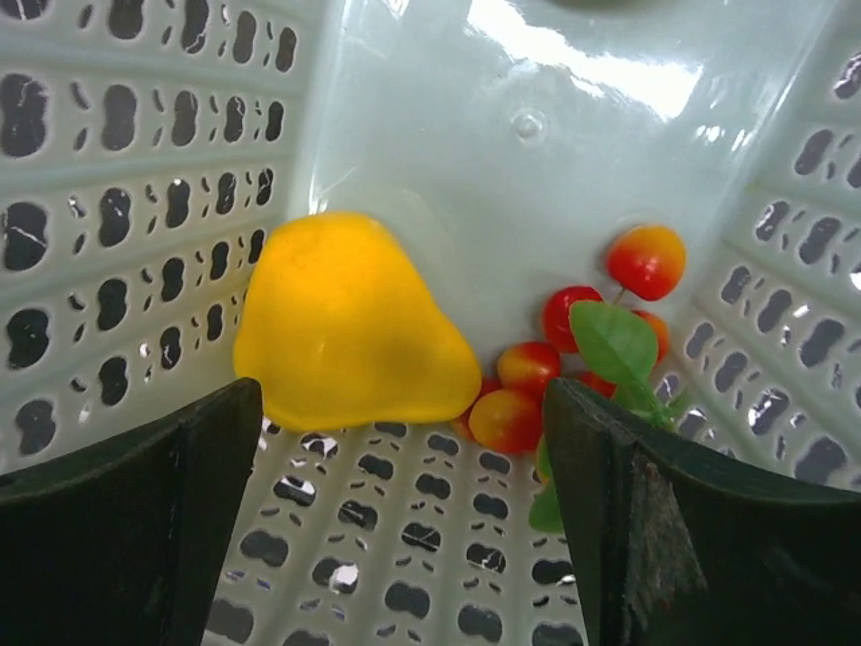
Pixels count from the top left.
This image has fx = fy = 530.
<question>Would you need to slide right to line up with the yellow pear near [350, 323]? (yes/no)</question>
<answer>No.</answer>
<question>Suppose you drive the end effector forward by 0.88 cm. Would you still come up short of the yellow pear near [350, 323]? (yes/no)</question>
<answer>Yes.</answer>
